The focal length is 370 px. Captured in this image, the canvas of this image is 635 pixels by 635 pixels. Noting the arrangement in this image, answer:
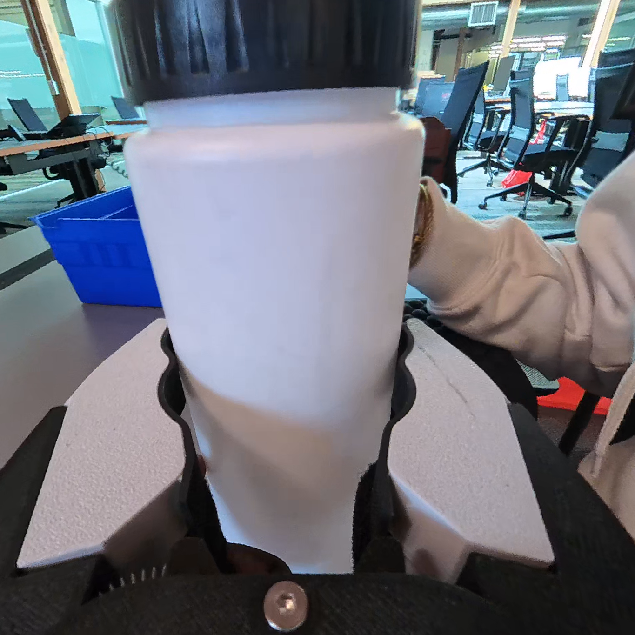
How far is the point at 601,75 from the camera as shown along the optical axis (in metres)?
2.387

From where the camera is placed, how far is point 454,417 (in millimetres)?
85

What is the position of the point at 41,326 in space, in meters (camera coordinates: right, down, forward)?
(-0.301, 0.013, 0.382)

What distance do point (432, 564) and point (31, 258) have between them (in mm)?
720

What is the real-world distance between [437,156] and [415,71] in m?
2.117

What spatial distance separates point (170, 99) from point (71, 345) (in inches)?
14.18

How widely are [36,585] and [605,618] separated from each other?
0.081 meters

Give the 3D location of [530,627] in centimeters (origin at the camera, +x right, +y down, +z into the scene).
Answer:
(2.8, 4.2, 4.9)

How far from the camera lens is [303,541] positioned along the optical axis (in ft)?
0.379

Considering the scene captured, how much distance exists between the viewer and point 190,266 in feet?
0.256

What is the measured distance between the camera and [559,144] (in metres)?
3.601

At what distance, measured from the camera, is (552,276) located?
0.307m

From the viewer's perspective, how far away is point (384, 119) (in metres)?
0.075

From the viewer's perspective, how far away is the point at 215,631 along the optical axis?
0.043m

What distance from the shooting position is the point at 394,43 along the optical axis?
70 mm

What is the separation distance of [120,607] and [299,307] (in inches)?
2.27

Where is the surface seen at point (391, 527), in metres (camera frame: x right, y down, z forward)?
(0.014, 0.042, 0.071)
